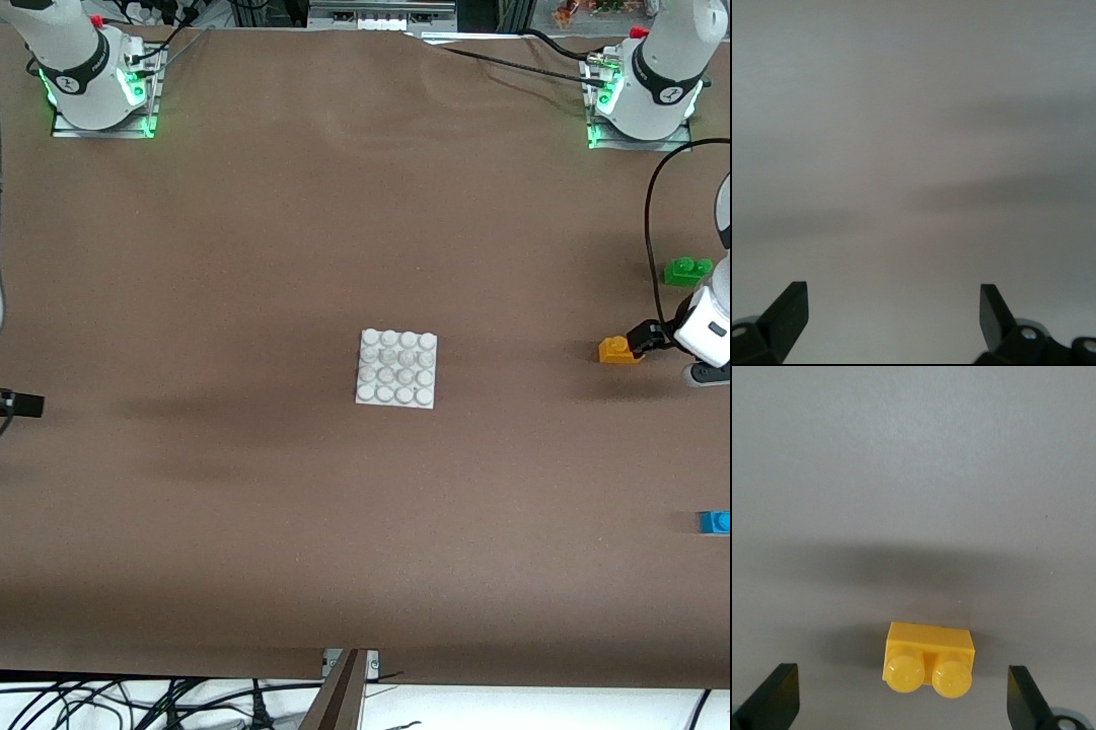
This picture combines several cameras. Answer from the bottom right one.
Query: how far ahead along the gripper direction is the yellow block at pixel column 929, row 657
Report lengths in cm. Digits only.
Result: 8.8
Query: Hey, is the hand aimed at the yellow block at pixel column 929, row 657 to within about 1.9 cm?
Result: no
